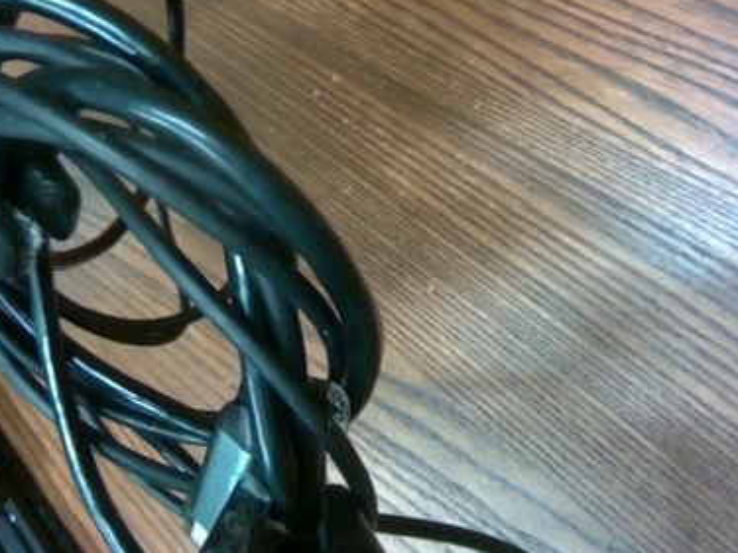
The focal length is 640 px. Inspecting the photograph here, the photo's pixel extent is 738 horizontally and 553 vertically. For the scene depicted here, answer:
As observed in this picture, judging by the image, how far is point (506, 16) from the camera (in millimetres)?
235

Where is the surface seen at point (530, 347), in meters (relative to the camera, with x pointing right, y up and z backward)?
(0.055, -0.025, -0.226)

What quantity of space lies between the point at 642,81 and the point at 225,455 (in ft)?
0.601

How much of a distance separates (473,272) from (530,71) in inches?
2.88

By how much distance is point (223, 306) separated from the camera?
8.7 centimetres

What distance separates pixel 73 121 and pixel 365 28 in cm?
20.2

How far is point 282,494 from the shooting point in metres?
0.088

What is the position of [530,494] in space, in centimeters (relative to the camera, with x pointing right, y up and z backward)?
(5.5, -7.5, -22.4)

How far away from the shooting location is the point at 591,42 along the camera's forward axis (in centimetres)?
22.1

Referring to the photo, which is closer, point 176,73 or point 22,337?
point 176,73

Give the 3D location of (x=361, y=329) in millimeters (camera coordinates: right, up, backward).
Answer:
(-1, -8, -96)

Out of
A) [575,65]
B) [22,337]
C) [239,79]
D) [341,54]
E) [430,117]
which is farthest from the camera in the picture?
[239,79]

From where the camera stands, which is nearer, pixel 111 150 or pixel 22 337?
pixel 111 150

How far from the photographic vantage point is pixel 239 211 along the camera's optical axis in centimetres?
8.5

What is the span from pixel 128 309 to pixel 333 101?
0.154 m

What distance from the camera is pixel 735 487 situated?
197 mm

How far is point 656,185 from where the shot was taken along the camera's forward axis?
210mm

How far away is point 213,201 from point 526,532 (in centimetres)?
18.7

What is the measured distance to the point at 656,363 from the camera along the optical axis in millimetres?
208

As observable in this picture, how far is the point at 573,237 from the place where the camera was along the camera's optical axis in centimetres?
22.1

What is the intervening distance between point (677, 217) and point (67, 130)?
18.4 centimetres

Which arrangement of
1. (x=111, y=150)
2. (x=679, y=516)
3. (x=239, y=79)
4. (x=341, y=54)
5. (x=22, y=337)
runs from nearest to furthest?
(x=111, y=150)
(x=22, y=337)
(x=679, y=516)
(x=341, y=54)
(x=239, y=79)

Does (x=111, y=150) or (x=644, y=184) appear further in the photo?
(x=644, y=184)
